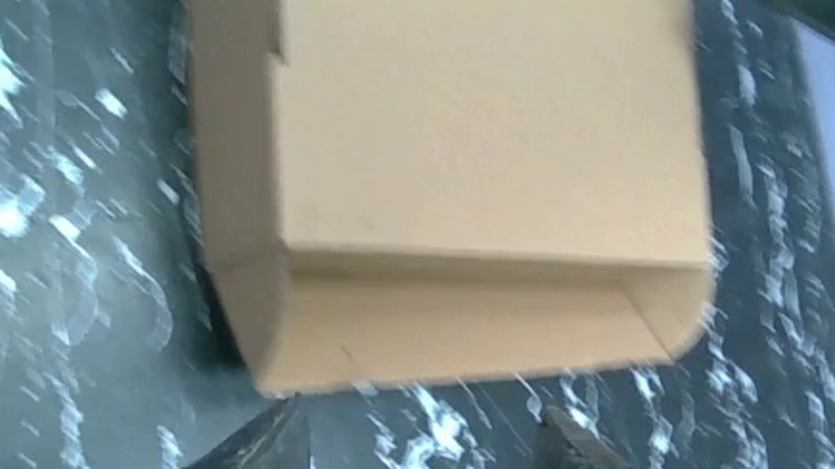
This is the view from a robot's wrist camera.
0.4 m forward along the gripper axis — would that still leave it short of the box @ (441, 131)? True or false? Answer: False
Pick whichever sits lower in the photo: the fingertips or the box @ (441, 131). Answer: The fingertips
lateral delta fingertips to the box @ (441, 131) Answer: 0.006 m right
